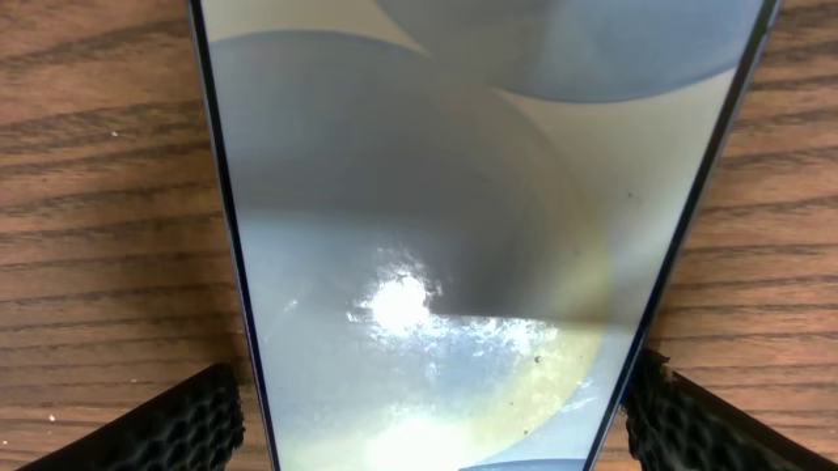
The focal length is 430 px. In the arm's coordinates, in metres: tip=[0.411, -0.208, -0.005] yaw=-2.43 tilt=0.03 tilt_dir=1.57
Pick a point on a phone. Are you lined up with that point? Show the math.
Phone: pixel (457, 196)
Going straight down, the gripper lands at: (416, 386)
Error right in the picture ≈ 0.007 m
Error up in the picture ≈ 0.047 m
Picture right, in the arm's axes = (cos(yaw), sin(yaw)) = (cos(-2.43), sin(-2.43)) = (-0.757, -0.653)
Picture up, in the arm's axes = (-sin(yaw), cos(yaw)) = (0.653, -0.757)
Move = error right · picture right + error up · picture up = 0.007 · (-0.757, -0.653) + 0.047 · (0.653, -0.757) = (0.025, -0.040) m
Target = tip + move = (0.411, -0.208) + (0.025, -0.040) = (0.436, -0.248) m
Length of the move = √(0.025² + (-0.040)²) = 0.047 m
Lined up (within 0.02 m)? 0.047 ≥ 0.02, so no
